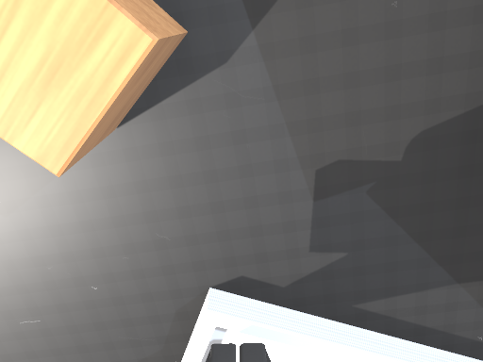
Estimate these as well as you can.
> to reach the cube seen at <75, 71> the gripper should move how much each direction in its frame
Measure in cm. Leave out the unit. Use signs: + is right and up and forward.
(-2.5, 8.4, -2.0)
> For the point at <65, 356>, what's the left/right correction for the gripper, in cm? Leave out the unit. Positive means right.
-6.2
> Compute the left/right, up/down and forward/back components of the move to the point at <114, 270>, in the hand frame. Measure in cm. Leave out the unit. Count right and up and forward as positive.
(-3.8, 2.1, 1.2)
